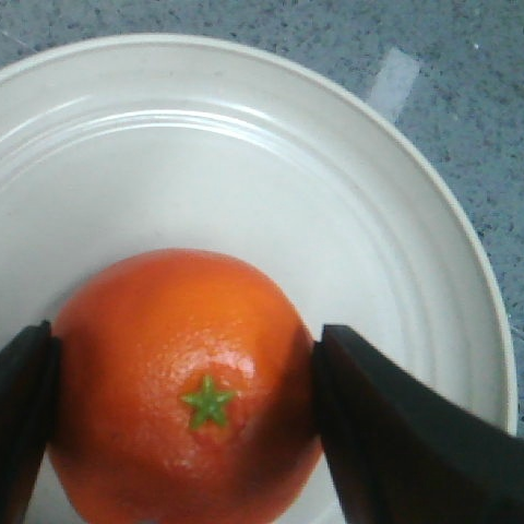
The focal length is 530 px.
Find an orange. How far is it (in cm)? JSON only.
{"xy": [187, 426], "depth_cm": 10.0}
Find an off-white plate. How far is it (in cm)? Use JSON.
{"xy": [106, 150], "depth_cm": 18.6}
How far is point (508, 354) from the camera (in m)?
0.164
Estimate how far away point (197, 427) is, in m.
0.100
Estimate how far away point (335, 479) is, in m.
0.106
